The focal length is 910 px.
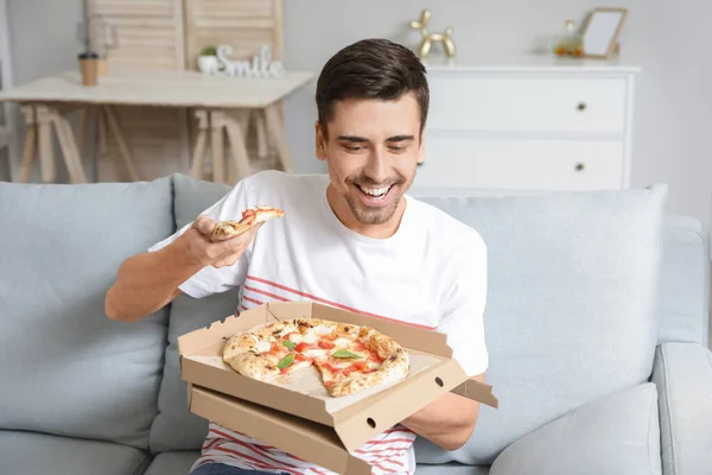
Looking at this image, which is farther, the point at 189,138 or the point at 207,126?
the point at 189,138

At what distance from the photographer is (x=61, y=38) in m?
4.59

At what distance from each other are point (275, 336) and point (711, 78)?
3.33 m

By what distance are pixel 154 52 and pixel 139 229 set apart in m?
2.75

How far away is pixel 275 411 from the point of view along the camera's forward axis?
4.07ft

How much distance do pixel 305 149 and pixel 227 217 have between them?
284 cm

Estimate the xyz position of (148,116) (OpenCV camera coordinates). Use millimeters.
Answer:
(-1030, -599, 4539)

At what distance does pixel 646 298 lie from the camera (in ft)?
5.80

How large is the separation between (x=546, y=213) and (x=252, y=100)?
1.98m

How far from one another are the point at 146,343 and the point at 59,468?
0.29 m

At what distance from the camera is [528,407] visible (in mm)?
1746

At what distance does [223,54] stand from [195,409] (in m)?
3.23

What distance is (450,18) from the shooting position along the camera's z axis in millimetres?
4230

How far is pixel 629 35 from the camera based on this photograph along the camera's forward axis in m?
4.14

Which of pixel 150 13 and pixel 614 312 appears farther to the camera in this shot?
pixel 150 13

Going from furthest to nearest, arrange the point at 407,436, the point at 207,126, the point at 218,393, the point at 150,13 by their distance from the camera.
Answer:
the point at 150,13, the point at 207,126, the point at 407,436, the point at 218,393

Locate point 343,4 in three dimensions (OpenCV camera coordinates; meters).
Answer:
(-0.06, -1.10, 4.30)

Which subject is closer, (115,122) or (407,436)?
(407,436)

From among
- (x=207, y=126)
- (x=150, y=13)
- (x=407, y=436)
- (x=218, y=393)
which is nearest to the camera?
(x=218, y=393)

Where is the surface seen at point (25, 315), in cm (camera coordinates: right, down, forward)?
(-69, 16, 189)

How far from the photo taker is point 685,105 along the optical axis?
4184 mm

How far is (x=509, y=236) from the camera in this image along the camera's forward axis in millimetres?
1771

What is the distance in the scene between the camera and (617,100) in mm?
3660
